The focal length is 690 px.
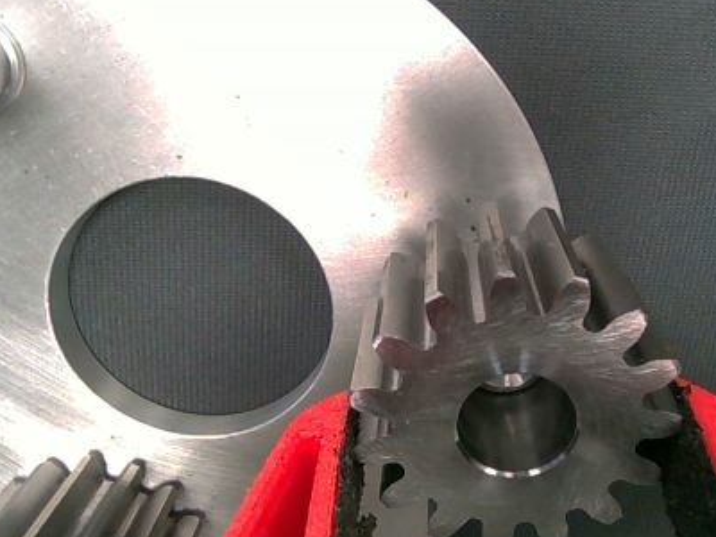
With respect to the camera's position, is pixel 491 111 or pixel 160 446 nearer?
pixel 491 111

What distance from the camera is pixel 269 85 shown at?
0.377 ft

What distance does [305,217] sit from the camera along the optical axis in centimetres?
12.2

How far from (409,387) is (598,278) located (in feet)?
0.088

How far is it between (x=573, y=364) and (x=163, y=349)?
0.287 ft

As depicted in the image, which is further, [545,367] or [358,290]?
[358,290]

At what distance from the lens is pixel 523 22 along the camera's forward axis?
0.114 metres

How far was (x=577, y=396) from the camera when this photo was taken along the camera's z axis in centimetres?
8.0

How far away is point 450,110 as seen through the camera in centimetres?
11.4

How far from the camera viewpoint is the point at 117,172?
0.401ft

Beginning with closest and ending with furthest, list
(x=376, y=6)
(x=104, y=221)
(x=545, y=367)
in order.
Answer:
(x=545, y=367), (x=376, y=6), (x=104, y=221)

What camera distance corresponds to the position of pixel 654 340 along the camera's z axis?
0.080 m

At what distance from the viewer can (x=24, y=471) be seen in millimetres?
144

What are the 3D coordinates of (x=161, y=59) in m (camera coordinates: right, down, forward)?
(-0.031, -0.034, 0.115)

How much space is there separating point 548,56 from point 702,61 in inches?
1.09

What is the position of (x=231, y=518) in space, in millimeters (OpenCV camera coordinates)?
(-25, 50, 145)

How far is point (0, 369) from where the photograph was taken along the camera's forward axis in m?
0.137

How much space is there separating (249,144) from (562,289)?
2.53 inches

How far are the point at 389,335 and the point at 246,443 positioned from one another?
0.070 metres

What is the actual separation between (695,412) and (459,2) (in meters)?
0.075

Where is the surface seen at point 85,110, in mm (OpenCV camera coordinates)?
(-44, -26, 119)

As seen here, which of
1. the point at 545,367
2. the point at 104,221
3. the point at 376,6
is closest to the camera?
the point at 545,367
